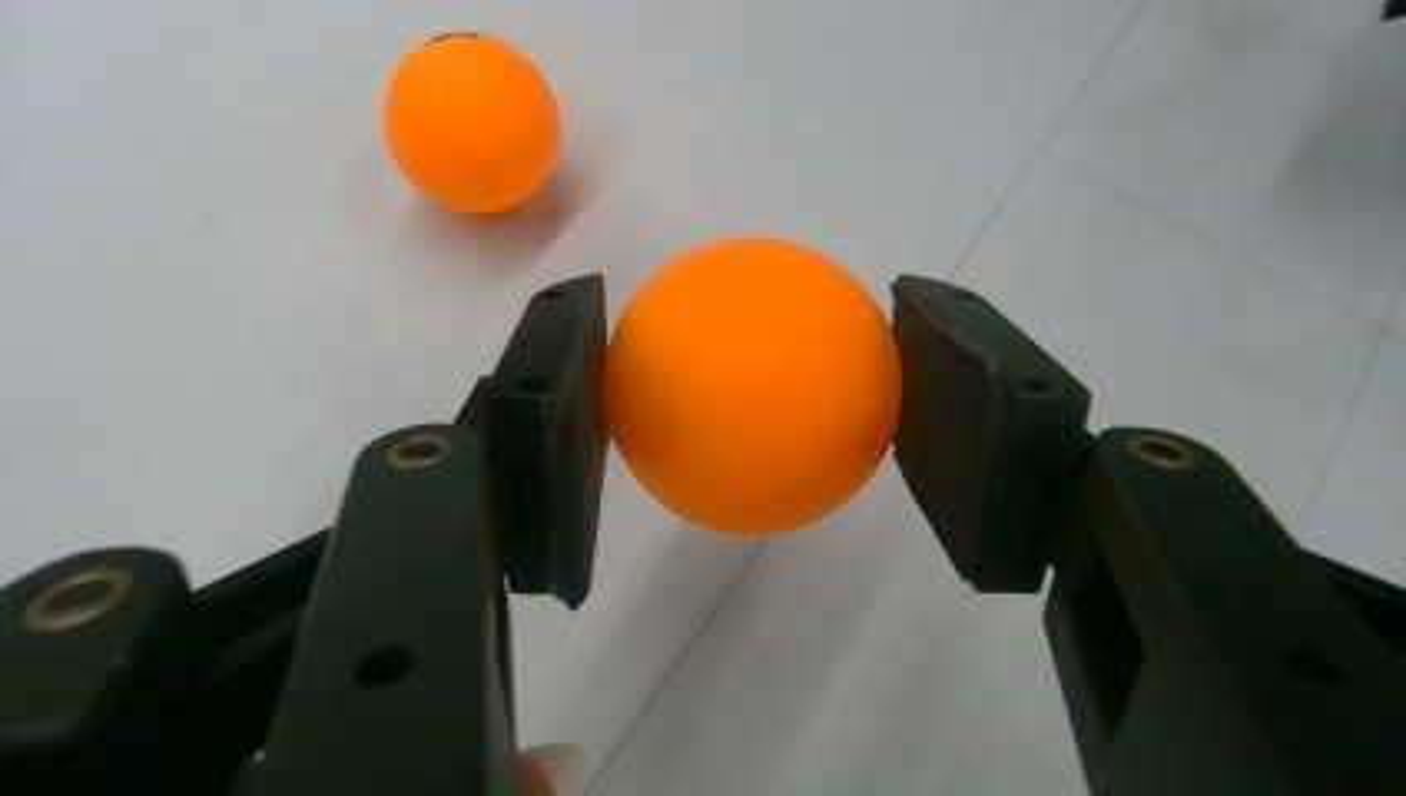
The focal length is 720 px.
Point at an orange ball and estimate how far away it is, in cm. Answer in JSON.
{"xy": [754, 376], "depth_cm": 9.1}
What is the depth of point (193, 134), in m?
0.19
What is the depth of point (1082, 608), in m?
0.08
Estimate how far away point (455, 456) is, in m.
0.08
